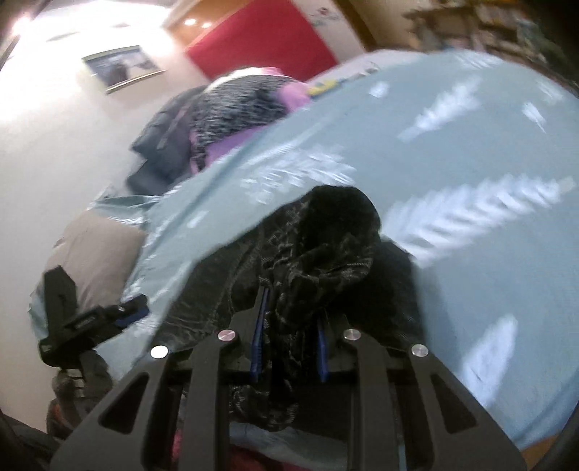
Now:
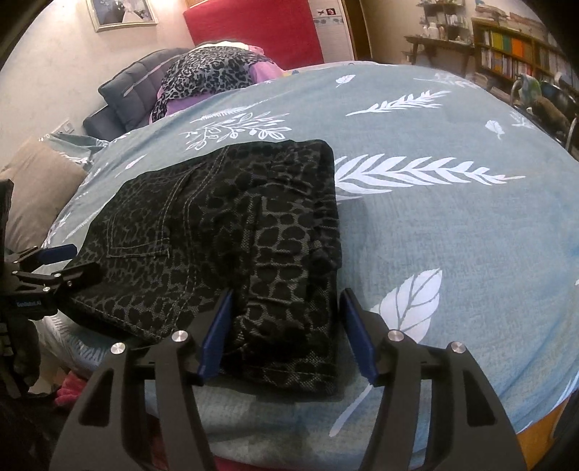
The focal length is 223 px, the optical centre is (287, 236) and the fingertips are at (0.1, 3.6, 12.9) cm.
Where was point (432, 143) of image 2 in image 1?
[487, 158]
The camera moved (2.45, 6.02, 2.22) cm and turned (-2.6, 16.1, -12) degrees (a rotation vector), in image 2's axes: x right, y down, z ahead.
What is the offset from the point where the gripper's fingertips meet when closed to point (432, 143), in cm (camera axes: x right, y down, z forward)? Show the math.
Match in image 1: (487, 158)
Lens distortion: too large to triangulate
Depth by eye: about 22.5 cm
Right of the camera: about 18.9 cm
Down from the camera: about -12.1 cm
From the fingertips = (right, down, depth) - fingertips = (18.9, -12.1, 22.5) - (0.1, 3.6, 12.9) = (18.8, -15.7, 9.6) cm
Would the fingertips close on that exact spot? no
